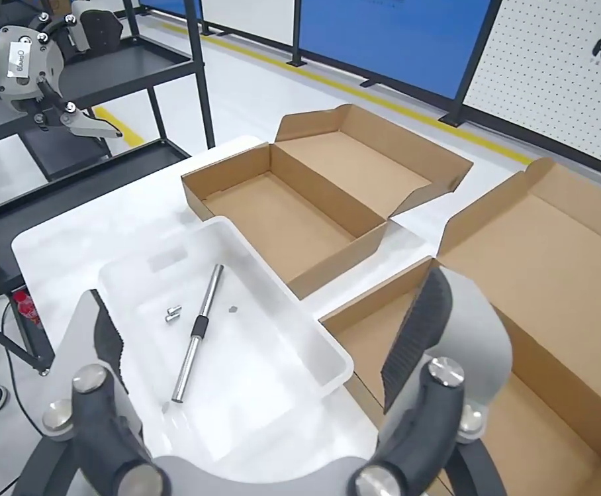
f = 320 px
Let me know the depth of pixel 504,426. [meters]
0.388 m
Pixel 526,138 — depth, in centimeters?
189.4 cm
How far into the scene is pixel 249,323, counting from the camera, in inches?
17.7 in
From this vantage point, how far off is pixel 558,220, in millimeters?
488 mm
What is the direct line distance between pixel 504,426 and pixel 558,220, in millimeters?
306 mm
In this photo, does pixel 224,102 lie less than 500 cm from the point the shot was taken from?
Yes
